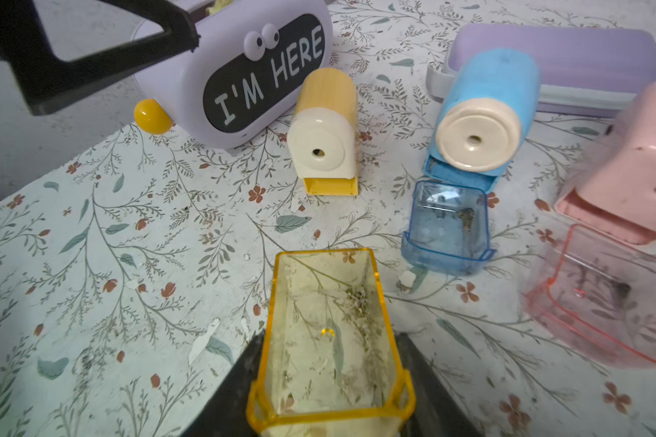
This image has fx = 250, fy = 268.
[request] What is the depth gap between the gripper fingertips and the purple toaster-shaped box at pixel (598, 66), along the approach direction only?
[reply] 7.2 in in the pointing direction.
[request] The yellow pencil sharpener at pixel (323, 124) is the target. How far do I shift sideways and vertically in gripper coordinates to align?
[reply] You'd move 0.3 in left and 2.5 in up.
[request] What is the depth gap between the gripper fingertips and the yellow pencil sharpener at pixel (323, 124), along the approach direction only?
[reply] 3.9 in in the pointing direction.
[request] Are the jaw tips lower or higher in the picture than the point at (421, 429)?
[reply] In the picture, the jaw tips appear higher than the point at (421, 429).
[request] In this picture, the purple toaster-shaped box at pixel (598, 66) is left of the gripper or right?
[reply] Pretty sure it's right.
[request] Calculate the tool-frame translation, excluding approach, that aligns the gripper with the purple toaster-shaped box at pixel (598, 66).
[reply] You'd move 9.0 in right and 3.8 in up.
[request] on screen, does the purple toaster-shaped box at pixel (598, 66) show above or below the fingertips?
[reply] In the photo, the purple toaster-shaped box at pixel (598, 66) is above the fingertips.
